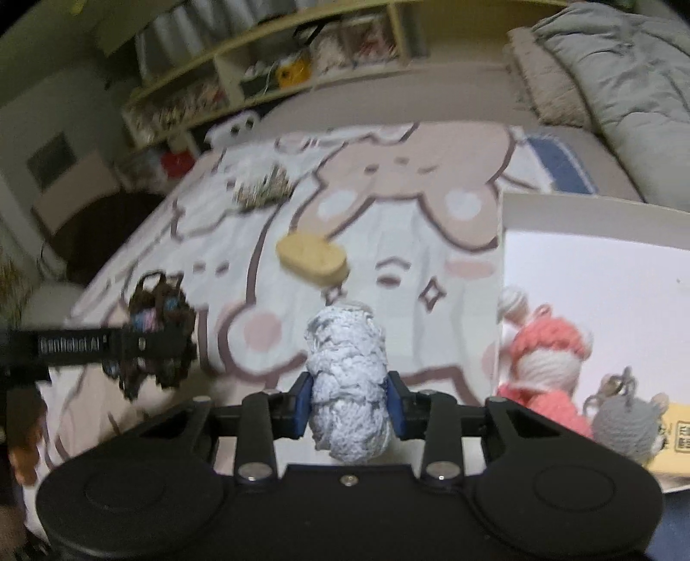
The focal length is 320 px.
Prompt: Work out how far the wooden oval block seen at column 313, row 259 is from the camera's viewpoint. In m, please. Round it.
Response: Depth: 0.33 m.

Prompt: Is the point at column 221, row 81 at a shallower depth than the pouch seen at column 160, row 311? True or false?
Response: false

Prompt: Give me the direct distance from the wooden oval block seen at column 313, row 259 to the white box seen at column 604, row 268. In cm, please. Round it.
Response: Close to 30 cm.

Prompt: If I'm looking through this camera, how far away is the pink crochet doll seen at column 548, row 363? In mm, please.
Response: Somewhere near 173 mm.

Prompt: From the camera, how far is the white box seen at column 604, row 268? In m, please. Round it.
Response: Depth: 0.25 m.

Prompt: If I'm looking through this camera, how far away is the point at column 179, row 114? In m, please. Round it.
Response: I'd say 1.24 m.

